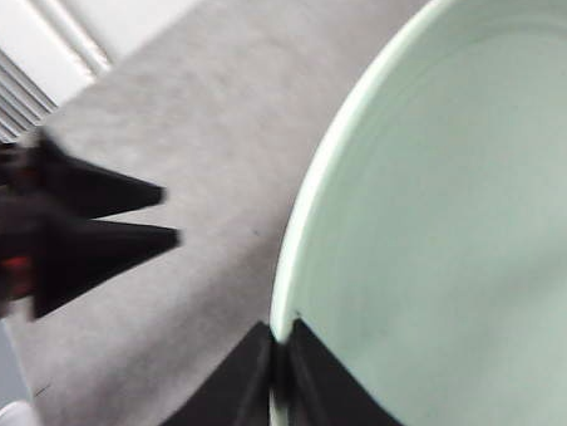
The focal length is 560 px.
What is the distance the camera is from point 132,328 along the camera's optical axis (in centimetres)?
51.8

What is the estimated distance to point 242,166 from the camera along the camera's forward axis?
57.1 centimetres

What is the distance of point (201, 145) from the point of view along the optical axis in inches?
23.78

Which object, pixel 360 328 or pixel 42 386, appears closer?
pixel 360 328

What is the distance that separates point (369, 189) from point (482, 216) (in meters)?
0.05

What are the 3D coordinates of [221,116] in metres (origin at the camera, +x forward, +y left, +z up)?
(0.616, 0.068, 0.106)

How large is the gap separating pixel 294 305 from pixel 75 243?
0.668 feet

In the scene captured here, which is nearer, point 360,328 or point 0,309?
point 360,328

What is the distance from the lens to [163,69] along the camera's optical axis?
68.4cm

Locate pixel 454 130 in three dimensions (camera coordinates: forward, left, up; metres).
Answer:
(0.156, -0.047, 0.023)

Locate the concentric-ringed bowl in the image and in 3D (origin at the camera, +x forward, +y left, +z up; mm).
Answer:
(493, 231), at (177, -65, -6)

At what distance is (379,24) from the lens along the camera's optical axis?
606 mm

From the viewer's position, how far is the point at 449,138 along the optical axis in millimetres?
156

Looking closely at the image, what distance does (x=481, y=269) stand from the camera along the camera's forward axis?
17.8 centimetres

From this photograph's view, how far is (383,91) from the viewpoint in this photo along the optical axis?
12.3 centimetres

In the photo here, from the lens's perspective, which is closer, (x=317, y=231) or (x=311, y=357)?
(x=311, y=357)

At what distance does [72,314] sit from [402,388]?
0.45 metres

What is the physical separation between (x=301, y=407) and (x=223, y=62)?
1.977 ft
